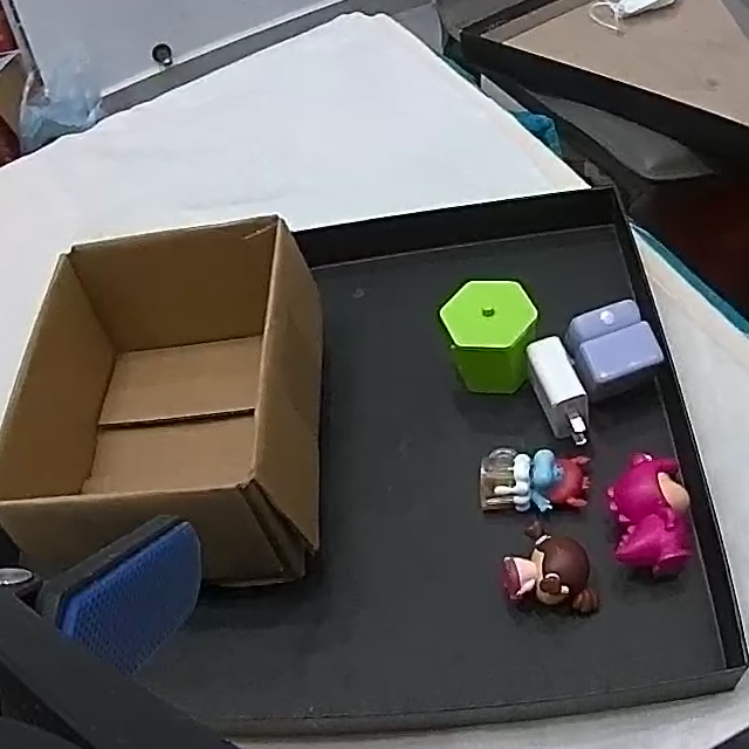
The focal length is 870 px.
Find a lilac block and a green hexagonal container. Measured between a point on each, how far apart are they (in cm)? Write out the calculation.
Lilac block: pixel (612, 362), depth ≈ 48.6 cm
Green hexagonal container: pixel (488, 320), depth ≈ 50.5 cm
Difference across the image ≈ 7.3 cm
Depth difference = 50.5 - 48.6 = 1.9 cm
Distance = √(difference across the image² + depth difference²) = √(7.3² + 1.9²) = 7.5 cm
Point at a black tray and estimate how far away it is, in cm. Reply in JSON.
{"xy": [397, 632], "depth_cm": 42.5}
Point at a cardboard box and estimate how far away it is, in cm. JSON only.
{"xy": [170, 383], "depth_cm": 54.6}
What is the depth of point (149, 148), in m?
0.784
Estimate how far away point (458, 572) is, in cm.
44.6
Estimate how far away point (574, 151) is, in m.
0.787
